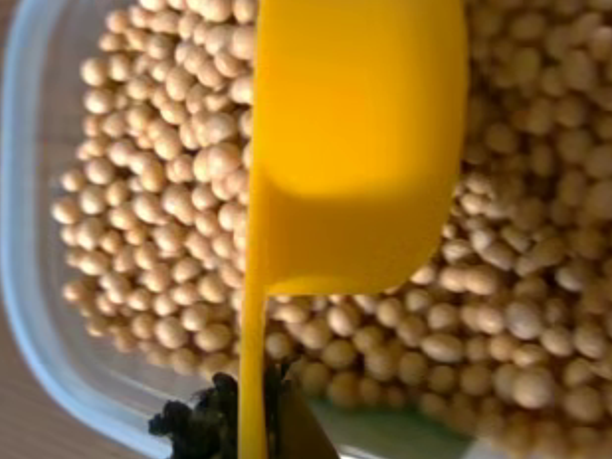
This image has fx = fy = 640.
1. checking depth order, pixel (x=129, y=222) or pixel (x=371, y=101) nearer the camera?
The closer one is pixel (x=371, y=101).
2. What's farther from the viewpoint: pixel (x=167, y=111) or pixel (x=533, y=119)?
That would be pixel (x=167, y=111).
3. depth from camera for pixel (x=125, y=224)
It's about 6.0 inches away.
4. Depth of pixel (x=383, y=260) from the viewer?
About 4.2 inches from the camera.
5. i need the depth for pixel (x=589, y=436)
4.4 inches.
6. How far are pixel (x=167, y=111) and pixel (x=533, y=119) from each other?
~3.1 inches
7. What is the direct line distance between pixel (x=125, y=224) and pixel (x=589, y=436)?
roughly 4.1 inches
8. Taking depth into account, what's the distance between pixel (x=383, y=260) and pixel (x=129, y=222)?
Best guess: 2.8 inches.
